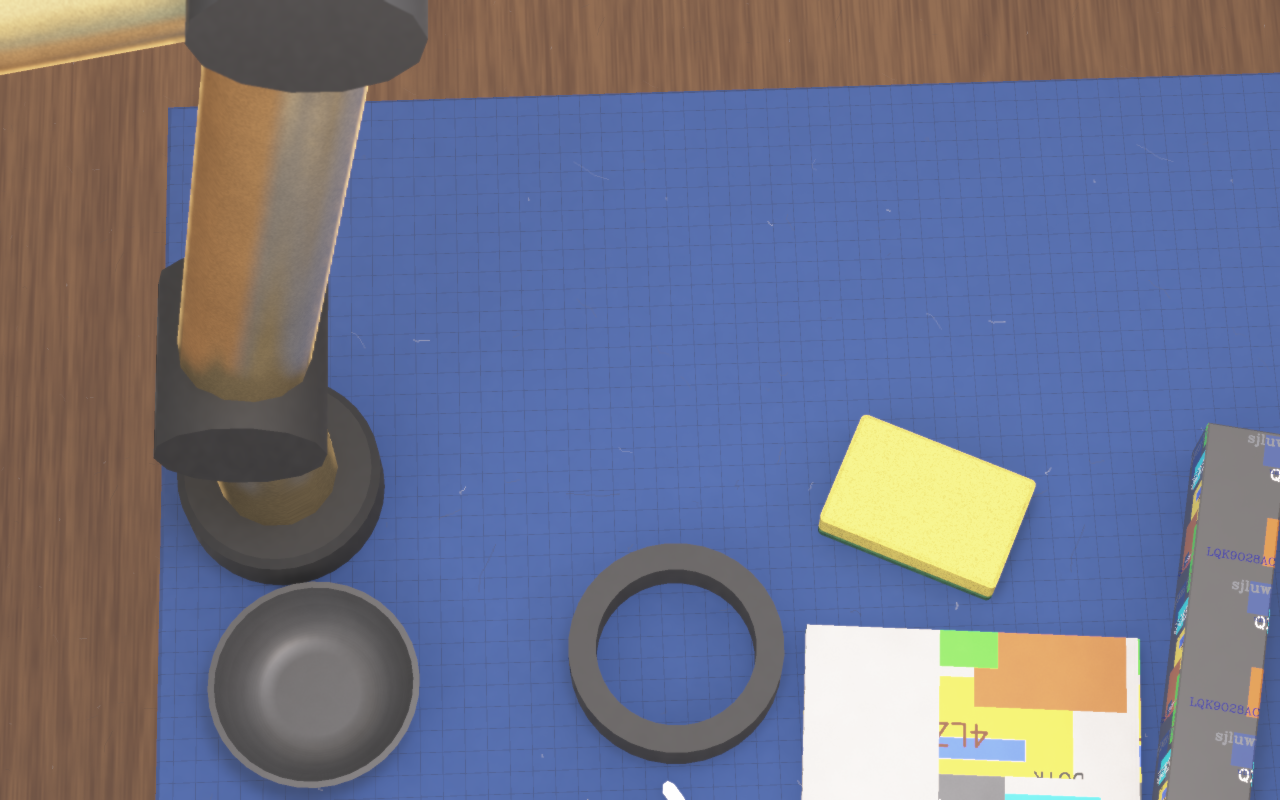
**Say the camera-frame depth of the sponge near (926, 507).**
1.45 metres

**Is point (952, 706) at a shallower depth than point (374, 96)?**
yep

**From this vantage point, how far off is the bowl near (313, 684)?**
1.45 metres

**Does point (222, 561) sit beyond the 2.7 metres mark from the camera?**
nope

